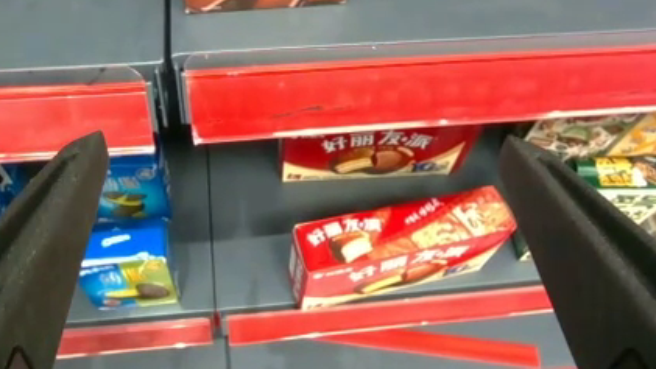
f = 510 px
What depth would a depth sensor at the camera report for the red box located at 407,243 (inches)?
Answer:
Around 23.0 in.
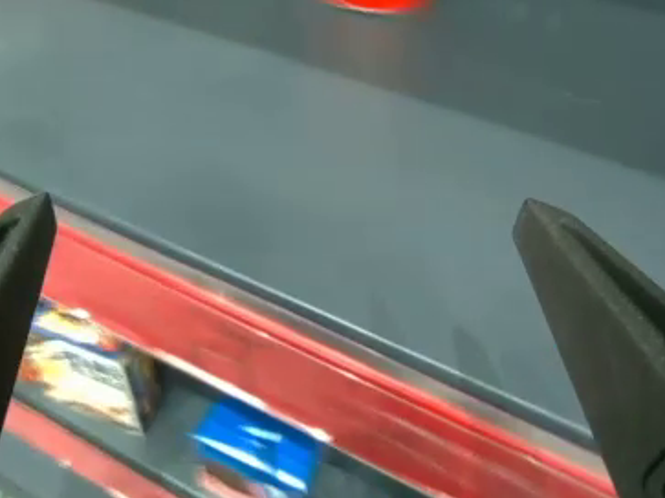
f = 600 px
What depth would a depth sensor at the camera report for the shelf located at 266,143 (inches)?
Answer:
Around 12.2 in.
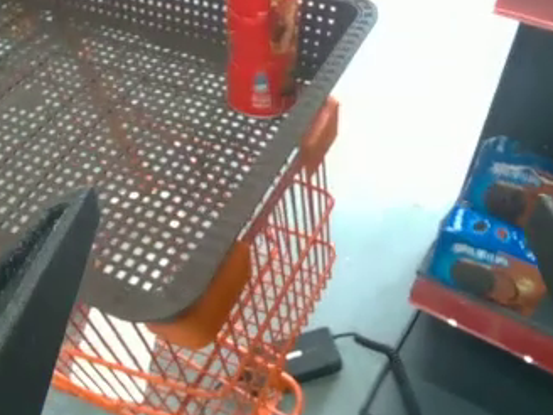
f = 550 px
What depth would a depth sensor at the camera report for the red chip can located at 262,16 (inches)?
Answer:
Around 15.7 in.
